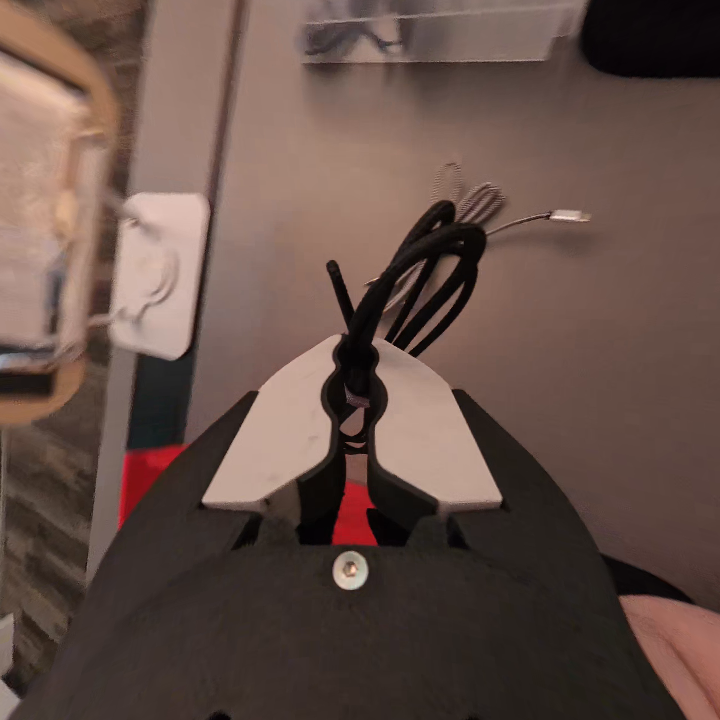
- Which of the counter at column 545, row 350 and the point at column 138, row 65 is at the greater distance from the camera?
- The point at column 138, row 65 is further away.
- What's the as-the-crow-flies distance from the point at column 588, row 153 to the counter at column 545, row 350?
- Close to 172 mm.
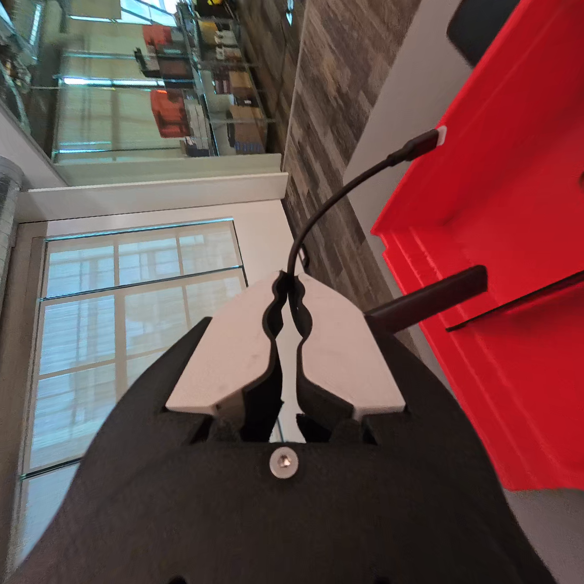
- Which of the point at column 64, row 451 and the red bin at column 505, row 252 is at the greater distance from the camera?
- The point at column 64, row 451 is further away.
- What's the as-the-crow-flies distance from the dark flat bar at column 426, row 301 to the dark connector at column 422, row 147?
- Close to 93 mm.
